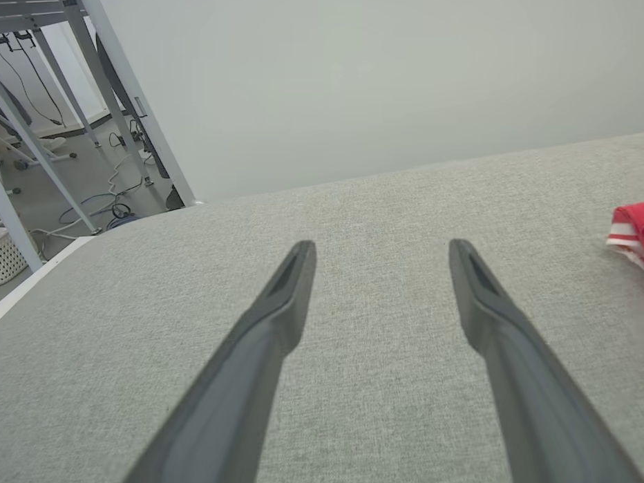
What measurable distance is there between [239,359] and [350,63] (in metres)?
0.577

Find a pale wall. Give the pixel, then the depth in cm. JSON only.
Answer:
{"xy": [410, 81], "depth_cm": 55.3}

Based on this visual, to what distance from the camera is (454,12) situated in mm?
484

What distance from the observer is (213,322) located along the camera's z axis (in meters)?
0.258

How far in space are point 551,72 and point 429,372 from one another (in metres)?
0.601

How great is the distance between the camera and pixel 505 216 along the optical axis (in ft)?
0.881

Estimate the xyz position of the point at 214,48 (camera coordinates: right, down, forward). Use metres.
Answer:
(-0.172, -0.312, 0.553)

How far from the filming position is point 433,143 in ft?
2.030

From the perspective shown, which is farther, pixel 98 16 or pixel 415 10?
pixel 98 16

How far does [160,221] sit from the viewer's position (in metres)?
0.439

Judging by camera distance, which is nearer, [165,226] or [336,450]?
[336,450]

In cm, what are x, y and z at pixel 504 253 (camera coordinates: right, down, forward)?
(13.5, 0.9, 23.5)

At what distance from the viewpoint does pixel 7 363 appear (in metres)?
0.291

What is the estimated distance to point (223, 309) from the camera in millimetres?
266

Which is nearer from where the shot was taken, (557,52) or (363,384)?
(363,384)

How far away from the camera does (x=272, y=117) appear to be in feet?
2.017

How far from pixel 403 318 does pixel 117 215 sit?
1401mm

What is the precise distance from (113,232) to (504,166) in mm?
485
